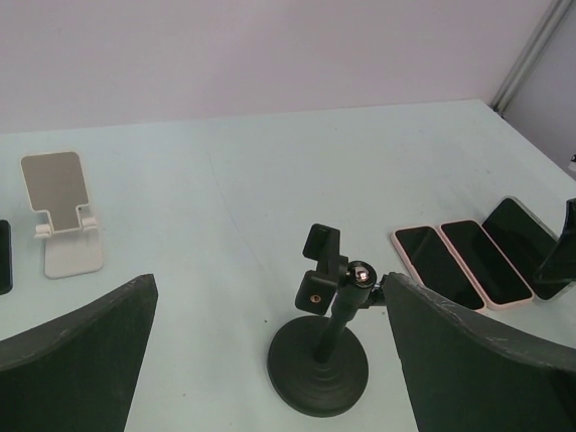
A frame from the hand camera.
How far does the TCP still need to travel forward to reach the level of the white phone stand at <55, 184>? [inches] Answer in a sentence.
Depth-wise, along the approach, the white phone stand at <55, 184> lies in front of the fingers by 9.5in.

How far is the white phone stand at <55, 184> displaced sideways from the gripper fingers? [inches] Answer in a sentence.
The side offset from the fingertips to the white phone stand at <55, 184> works out to 9.8in to the left.

